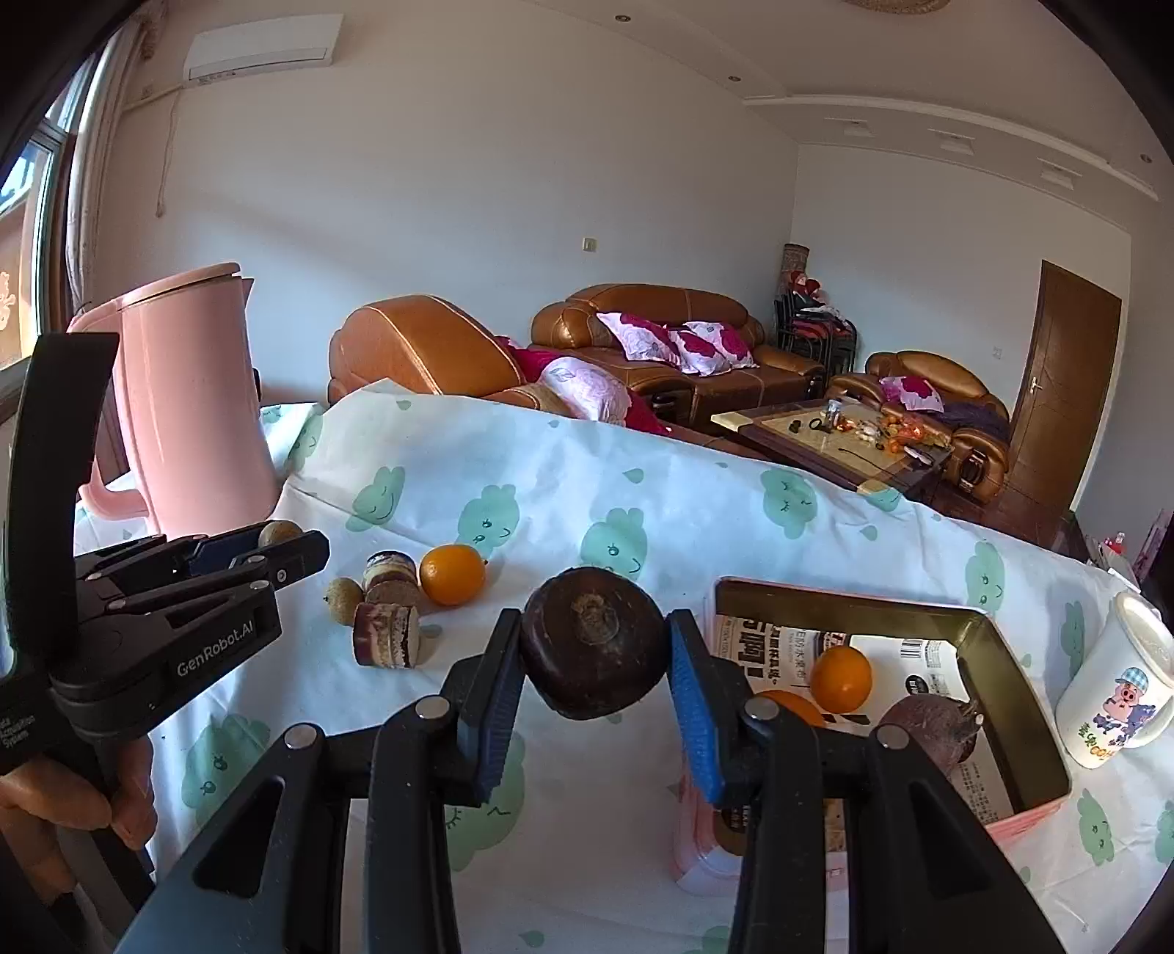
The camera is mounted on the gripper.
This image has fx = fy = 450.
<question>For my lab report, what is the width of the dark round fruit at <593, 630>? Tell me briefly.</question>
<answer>Close to 3.6 cm.</answer>
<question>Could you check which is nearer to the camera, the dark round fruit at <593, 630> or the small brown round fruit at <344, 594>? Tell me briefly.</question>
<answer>It looks like the dark round fruit is nearer.</answer>
